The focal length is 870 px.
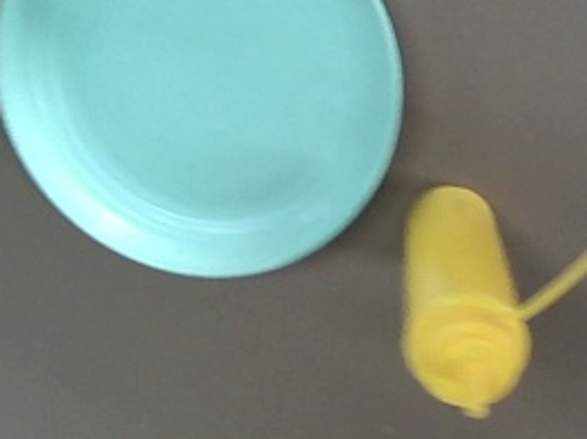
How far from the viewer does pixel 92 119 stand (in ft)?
1.53

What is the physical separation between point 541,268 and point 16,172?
0.29 metres

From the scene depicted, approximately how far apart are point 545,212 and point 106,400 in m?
0.28

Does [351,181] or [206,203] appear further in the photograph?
[206,203]

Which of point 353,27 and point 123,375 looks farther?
point 123,375

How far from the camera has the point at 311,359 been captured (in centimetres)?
50.5

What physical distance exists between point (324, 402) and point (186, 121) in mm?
184

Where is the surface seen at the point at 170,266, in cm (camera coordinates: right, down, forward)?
(-6.4, 2.5, 46.8)

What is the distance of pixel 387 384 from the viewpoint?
0.50m

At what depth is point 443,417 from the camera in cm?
50.6

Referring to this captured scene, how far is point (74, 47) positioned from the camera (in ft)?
1.48

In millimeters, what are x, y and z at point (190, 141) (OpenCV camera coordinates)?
(-52, -40, 463)

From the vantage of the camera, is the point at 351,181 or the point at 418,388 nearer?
the point at 351,181

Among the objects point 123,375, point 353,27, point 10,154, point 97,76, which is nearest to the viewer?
point 353,27

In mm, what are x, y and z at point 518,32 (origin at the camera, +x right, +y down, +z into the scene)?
(112, -94, 424)

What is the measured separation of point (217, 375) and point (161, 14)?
0.686 feet

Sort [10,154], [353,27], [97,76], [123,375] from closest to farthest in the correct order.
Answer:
[353,27]
[97,76]
[10,154]
[123,375]

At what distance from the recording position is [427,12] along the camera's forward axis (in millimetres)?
428

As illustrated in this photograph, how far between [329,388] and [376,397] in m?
0.03

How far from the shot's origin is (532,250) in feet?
1.52

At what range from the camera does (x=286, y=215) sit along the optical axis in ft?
1.51

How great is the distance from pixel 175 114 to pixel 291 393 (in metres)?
0.18

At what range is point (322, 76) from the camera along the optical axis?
43.9 cm
